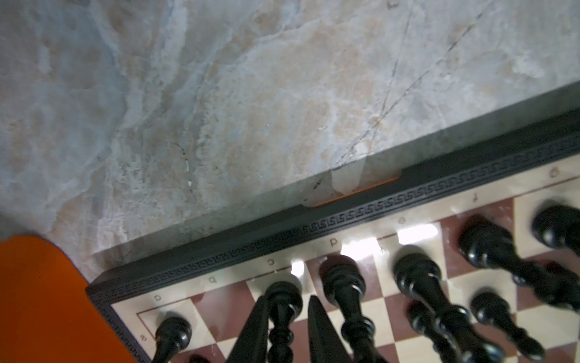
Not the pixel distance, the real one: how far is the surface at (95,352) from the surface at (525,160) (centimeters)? 22.6 cm
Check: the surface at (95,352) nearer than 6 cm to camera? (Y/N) N
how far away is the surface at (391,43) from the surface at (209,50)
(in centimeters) 7.6 cm
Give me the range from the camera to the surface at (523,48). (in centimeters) 8.8 cm
